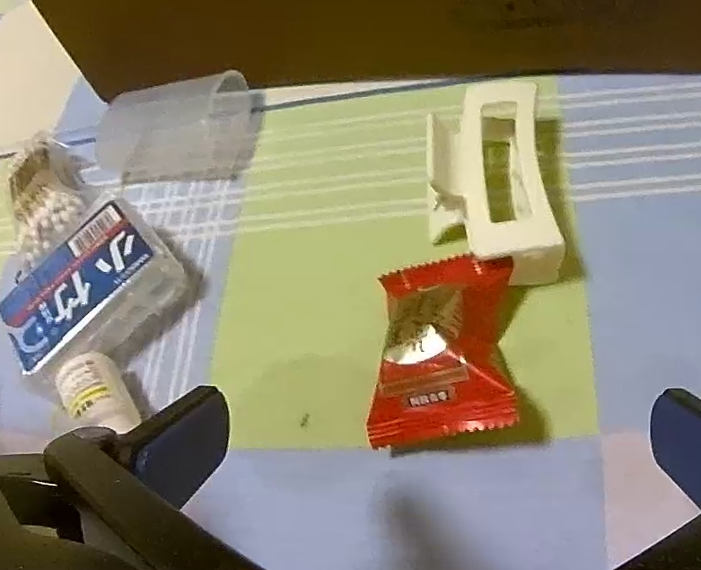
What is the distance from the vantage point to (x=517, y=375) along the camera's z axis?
23.0 centimetres

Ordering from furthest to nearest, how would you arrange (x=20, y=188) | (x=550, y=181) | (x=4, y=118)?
(x=4, y=118)
(x=20, y=188)
(x=550, y=181)

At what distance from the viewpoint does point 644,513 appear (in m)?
0.193

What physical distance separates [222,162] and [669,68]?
21.6 cm

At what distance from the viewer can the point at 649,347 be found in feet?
0.721

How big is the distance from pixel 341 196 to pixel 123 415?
0.132m

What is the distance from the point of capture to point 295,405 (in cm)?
24.9

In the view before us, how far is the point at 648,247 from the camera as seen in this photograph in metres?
0.238

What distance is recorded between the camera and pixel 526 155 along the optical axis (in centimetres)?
24.3

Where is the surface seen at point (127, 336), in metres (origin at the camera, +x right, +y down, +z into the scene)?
(-0.099, 0.023, 0.286)

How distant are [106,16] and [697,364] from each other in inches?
12.21

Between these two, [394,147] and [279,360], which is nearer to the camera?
[279,360]

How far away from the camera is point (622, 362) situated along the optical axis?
220 millimetres

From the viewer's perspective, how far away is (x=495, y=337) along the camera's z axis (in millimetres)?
235

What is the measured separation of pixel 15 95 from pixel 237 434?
0.317 m

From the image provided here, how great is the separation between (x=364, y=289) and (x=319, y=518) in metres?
0.091

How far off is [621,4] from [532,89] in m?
0.054

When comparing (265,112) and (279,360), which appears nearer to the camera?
(279,360)

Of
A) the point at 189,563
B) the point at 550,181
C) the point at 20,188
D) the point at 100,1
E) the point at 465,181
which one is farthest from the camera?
the point at 20,188

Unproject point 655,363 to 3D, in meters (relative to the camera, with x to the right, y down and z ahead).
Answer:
(0.105, 0.029, 0.216)

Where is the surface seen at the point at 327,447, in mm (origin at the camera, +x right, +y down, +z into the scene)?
(-9, 58, 237)

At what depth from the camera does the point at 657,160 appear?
10.09 inches
